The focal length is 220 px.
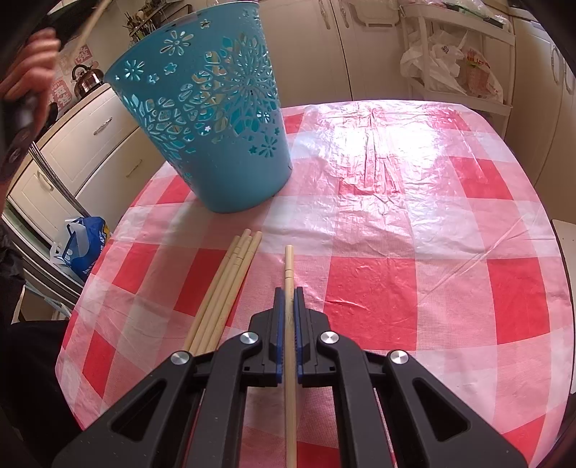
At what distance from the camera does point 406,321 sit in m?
0.104

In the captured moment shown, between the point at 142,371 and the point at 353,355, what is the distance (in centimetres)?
15.7

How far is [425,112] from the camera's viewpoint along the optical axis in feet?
0.698

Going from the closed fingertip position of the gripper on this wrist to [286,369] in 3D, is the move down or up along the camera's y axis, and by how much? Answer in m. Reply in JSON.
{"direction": "down", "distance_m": 0.031}

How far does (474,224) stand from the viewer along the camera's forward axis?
0.119 m

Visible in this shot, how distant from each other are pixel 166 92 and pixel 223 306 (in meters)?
0.140

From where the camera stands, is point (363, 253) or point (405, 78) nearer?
point (363, 253)

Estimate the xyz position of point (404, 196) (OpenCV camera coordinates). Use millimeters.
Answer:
(88, -34, 152)

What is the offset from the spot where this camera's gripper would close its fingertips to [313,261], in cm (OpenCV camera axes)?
(1.4, -2.4, 1.4)

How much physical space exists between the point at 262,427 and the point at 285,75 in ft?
3.571

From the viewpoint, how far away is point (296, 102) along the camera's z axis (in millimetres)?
895

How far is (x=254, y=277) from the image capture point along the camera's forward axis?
0.486 ft

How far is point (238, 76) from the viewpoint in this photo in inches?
4.16

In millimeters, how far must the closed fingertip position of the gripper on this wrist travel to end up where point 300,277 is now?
18

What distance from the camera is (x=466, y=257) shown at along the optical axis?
0.110 m

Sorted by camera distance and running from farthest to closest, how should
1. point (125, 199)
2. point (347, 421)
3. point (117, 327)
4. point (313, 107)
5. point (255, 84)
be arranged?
1. point (125, 199)
2. point (313, 107)
3. point (117, 327)
4. point (255, 84)
5. point (347, 421)

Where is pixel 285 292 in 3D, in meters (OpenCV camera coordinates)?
(-0.002, 0.030, 0.128)

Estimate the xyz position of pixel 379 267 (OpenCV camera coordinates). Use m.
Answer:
(0.055, 0.016, 0.128)

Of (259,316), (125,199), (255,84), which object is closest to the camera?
(259,316)

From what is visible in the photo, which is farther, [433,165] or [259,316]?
[433,165]

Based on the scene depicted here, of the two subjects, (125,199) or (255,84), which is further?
(125,199)

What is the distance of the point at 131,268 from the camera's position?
190 mm

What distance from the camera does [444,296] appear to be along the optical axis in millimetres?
103

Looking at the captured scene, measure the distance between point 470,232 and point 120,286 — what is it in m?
0.315

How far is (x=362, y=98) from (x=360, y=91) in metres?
0.035

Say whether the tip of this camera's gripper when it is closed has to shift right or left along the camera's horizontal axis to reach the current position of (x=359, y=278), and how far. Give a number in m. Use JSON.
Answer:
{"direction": "right", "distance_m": 0.041}

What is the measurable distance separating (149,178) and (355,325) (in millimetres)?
1410
